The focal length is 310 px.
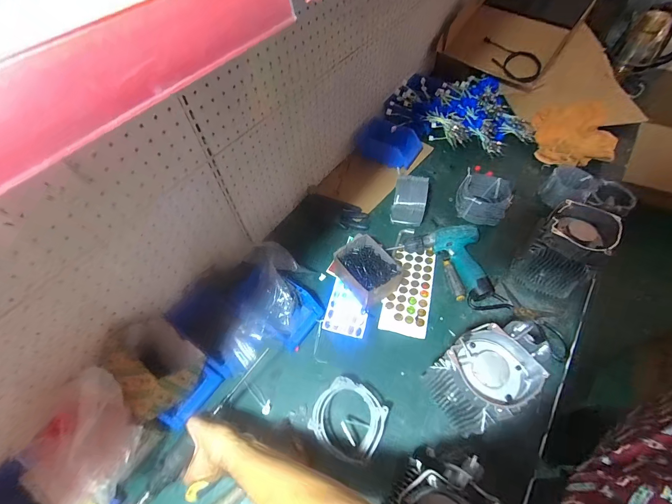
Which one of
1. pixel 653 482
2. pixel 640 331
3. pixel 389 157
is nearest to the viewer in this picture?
pixel 653 482

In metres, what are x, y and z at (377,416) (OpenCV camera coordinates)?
(0.076, 0.299, 0.560)

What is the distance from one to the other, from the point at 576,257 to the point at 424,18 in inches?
36.45

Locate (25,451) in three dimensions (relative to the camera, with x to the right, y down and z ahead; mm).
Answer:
(-436, 281, 435)

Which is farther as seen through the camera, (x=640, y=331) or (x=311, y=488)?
(x=640, y=331)

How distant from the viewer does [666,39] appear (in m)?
1.209

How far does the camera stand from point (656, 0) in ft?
4.115

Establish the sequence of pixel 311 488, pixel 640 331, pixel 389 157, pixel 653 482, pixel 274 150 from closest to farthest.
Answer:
pixel 653 482
pixel 311 488
pixel 274 150
pixel 389 157
pixel 640 331

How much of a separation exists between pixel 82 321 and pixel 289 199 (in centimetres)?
53.1

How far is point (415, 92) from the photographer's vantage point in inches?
39.92

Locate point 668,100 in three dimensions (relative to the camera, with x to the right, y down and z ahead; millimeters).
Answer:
(1628, -742, 1513)

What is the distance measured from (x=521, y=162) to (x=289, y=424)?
1.012 metres

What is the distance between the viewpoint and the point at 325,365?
670 millimetres

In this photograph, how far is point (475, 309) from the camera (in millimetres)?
735

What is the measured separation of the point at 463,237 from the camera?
767mm

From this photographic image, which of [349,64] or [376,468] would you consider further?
[349,64]

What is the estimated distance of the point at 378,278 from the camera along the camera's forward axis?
694 millimetres

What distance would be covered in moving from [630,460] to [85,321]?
709 mm

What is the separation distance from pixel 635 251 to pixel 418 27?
1.543 m

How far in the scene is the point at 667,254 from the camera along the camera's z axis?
158.7 centimetres

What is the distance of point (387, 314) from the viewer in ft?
2.383

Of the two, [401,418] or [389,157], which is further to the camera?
[389,157]

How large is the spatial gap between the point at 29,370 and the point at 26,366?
0.042ft
